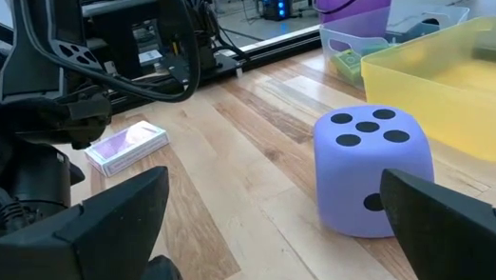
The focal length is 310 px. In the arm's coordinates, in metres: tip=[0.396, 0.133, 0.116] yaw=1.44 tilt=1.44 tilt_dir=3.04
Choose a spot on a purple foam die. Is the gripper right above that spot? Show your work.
Purple foam die: at (372, 172)
Where the gripper would land: below the image
Error right in the image ≈ 0.060 m
Error up in the image ≈ 0.080 m
Image right, in the arm's axes = (cos(yaw), sin(yaw)) = (cos(1.44), sin(1.44)) = (0.130, 0.991)
Image up, in the arm's axes = (-sin(yaw), cos(yaw)) = (-0.991, 0.130)
Move = error right × image right + error up × image up = 0.060 × (0.130, 0.991) + 0.080 × (-0.991, 0.130) = (-0.071, 0.070) m
Target = tip + move = (0.396, 0.133) + (-0.071, 0.070) = (0.325, 0.203) m
Length of the move = √((-0.071)² + 0.070²) = 0.100 m
Lined up (within 0.02 m)? 0.100 ≥ 0.02, so no
